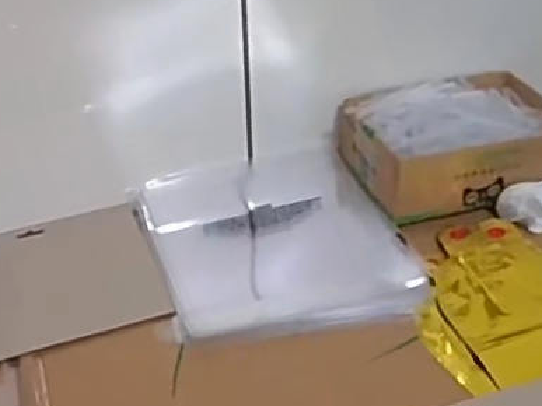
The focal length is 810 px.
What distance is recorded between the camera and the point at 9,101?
2.296 feet

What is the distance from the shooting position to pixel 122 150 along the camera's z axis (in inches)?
30.02

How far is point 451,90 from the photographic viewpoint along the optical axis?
30.73 inches

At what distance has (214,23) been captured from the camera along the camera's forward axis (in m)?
0.726

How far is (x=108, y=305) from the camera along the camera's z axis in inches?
26.62

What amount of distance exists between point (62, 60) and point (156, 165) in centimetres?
13.6

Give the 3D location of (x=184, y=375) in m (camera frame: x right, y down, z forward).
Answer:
(-0.066, 0.133, 0.610)

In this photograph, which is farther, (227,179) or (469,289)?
(227,179)

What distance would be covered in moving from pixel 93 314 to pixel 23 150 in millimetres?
170

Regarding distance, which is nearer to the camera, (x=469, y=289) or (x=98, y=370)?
(x=98, y=370)

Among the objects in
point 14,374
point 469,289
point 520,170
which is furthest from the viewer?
point 520,170

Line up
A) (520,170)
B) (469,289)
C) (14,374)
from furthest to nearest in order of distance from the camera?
(520,170) > (469,289) > (14,374)

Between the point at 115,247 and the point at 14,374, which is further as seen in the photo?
the point at 115,247

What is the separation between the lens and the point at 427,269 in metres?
0.699

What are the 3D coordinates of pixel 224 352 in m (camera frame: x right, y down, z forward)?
(-0.036, 0.117, 0.628)

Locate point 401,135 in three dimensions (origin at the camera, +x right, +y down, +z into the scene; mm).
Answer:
(120, -62, 757)

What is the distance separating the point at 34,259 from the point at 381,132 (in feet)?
1.116

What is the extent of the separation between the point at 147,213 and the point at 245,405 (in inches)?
10.36

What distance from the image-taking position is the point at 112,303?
2.222 feet

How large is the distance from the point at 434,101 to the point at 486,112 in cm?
4.8

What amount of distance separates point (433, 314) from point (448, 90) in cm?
23.4

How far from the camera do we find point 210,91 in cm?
76.0

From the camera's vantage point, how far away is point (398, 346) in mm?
636
